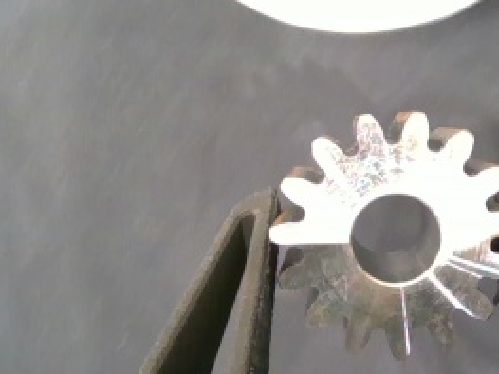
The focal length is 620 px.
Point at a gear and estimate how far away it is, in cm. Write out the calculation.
Pixel: (393, 291)
Endpoints: (313, 146), (473, 316)
Size in pixels = sqrt((473 - 313)**2 + (316 - 146)**2) = 233 px
Real size ~ 3.9 cm
Depth = focal length * real size / size in pixels = 620 * 3.9 / 233 = 10.4 cm
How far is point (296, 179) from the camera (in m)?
0.104
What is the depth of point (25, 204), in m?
0.198
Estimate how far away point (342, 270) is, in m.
0.104
